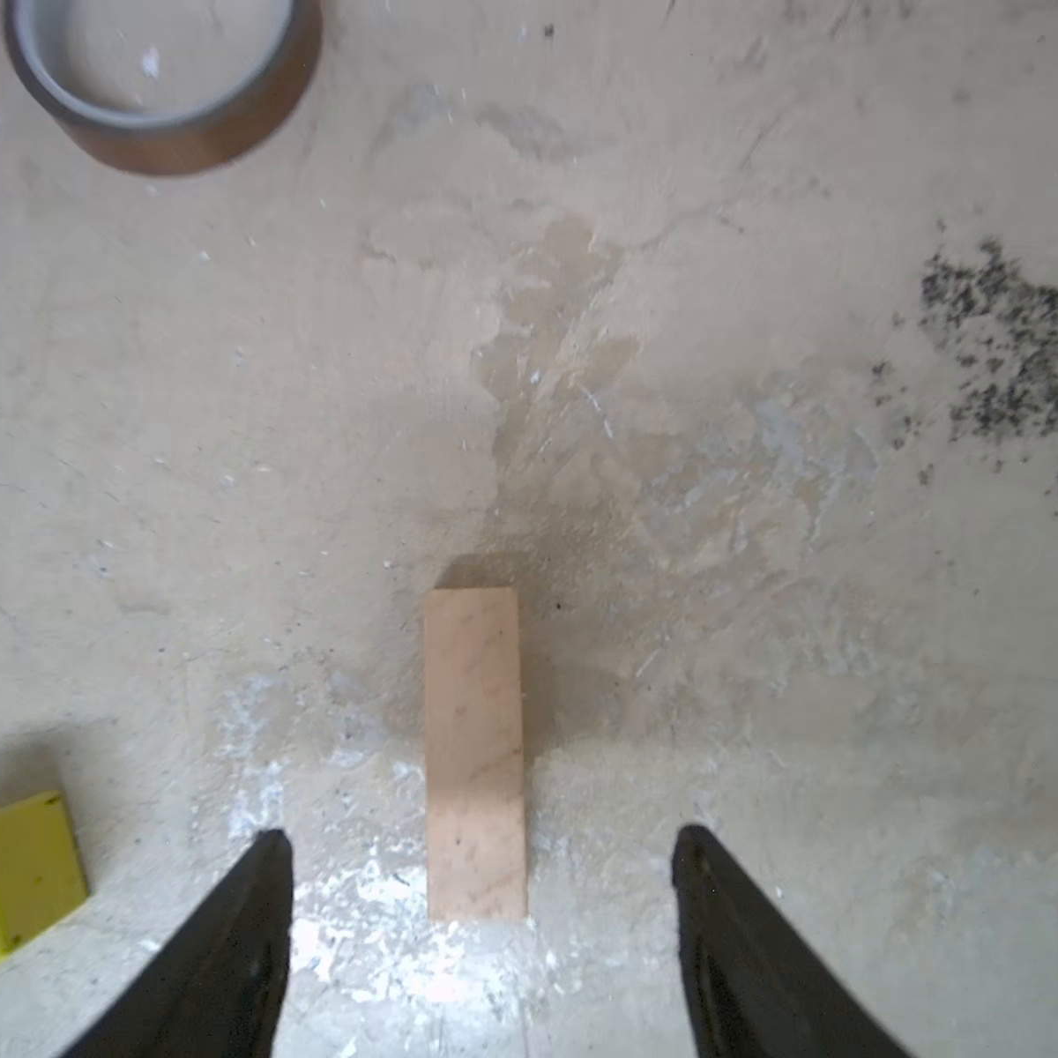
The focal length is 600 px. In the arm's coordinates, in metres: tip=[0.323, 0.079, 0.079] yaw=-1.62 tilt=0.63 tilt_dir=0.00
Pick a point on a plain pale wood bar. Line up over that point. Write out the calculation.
Plain pale wood bar: pixel (474, 751)
Spot straight below the gripper: (482, 782)
Offset right in the image ~ -0.002 m
Offset up in the image ~ 0.007 m
Image right, in the arm's axes = (cos(yaw), sin(yaw)) = (cos(-1.62), sin(-1.62)) = (-0.049, -0.999)
Image up, in the arm's axes = (-sin(yaw), cos(yaw)) = (0.999, -0.049)
Move = offset right * image right + offset up * image up = -0.002 * (-0.049, -0.999) + 0.007 * (0.999, -0.049) = (0.007, 0.002) m
Goal = tip + move = (0.323, 0.079) + (0.007, 0.002) = (0.330, 0.081) m
Distance to move = sqrt(0.007**2 + 0.002**2) = 0.007 m
Already lined up (within 0.02 m)? 0.007 < 0.02, so yes
